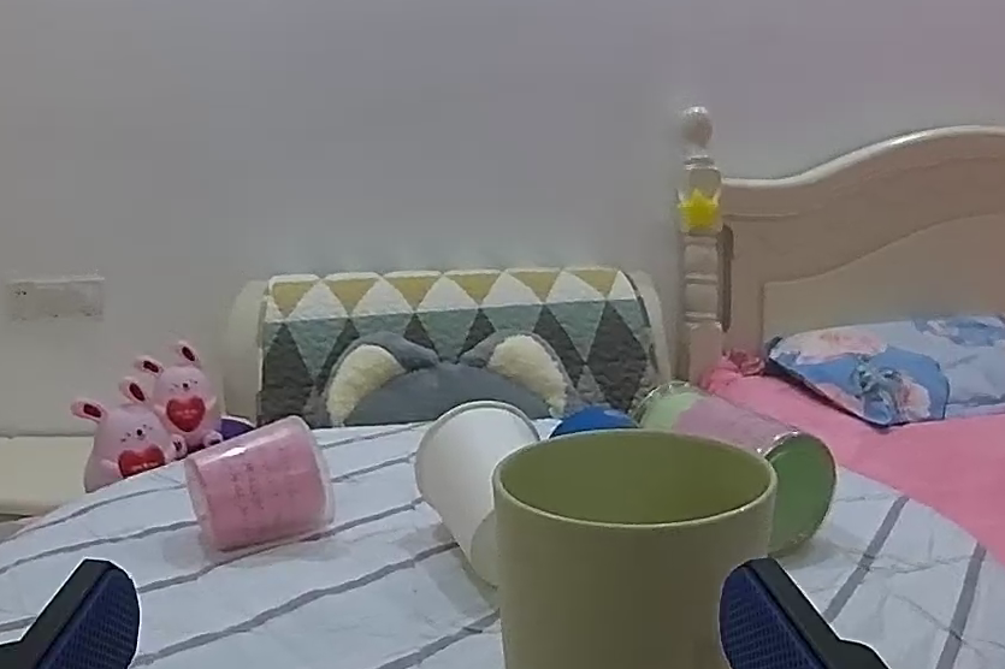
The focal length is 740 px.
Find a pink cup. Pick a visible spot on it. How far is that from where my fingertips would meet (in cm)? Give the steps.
Where the fingertips would meet: at (424, 549), depth ≈ 13.1 cm
Pink cup: at (261, 485), depth ≈ 37.8 cm
Forward = object depth - fingertip depth = 37.8 - 13.1 = 24.7 cm
Right of the fingertips ≈ -8.5 cm
Down from the fingertips ≈ 3.3 cm
Straight-line distance = √(forward² + right² + down²) = √(24.7² + (-8.5)² + 3.3²) = 26.3 cm
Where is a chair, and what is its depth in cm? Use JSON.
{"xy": [454, 341], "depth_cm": 120.0}
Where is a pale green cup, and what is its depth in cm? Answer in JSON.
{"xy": [628, 617], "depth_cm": 16.4}
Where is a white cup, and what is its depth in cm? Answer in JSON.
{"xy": [472, 467], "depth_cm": 35.7}
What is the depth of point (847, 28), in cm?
126.7
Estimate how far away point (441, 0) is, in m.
1.282
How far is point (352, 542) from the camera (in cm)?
39.1
